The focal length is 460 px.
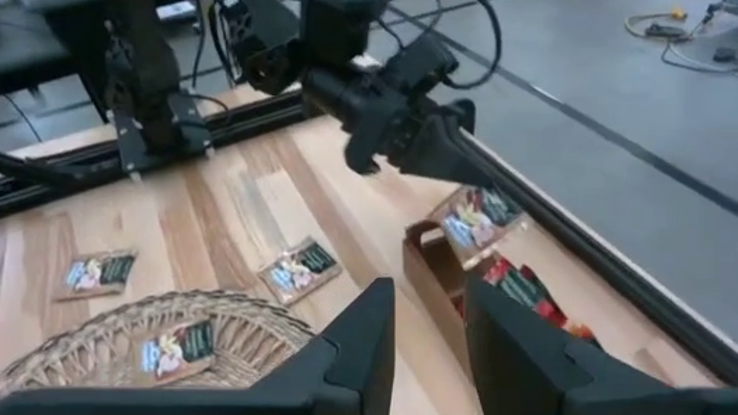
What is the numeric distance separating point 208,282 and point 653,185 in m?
1.833

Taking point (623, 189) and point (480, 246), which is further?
point (623, 189)

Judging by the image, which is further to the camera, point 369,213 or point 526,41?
point 526,41

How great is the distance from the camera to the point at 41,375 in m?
0.431

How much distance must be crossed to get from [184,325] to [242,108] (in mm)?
408

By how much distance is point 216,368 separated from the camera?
424 mm

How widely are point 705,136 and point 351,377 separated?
8.081 feet

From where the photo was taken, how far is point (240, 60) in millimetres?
458

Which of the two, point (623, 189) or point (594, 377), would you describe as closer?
point (594, 377)

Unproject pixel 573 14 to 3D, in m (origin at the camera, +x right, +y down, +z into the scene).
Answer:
(1.461, -1.381, 3.215)

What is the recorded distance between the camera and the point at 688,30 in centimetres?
284.3

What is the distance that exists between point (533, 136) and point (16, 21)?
6.189ft

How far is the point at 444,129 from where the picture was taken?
40.7cm

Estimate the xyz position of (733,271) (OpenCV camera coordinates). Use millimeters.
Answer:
(1180, 207, 1417)

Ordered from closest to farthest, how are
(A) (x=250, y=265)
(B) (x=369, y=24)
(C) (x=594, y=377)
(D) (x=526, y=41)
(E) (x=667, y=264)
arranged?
(C) (x=594, y=377) < (B) (x=369, y=24) < (A) (x=250, y=265) < (E) (x=667, y=264) < (D) (x=526, y=41)

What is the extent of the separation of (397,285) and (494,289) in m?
0.391

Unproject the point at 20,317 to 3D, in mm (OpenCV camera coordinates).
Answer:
(-367, 116, 486)

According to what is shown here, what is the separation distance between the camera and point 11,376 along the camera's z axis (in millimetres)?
432

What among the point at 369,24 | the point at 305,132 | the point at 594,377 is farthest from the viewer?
the point at 305,132

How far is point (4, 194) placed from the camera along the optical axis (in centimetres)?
62.5

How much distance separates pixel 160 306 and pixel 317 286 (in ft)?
0.542

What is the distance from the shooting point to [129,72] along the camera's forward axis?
578mm

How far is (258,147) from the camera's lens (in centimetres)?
70.1
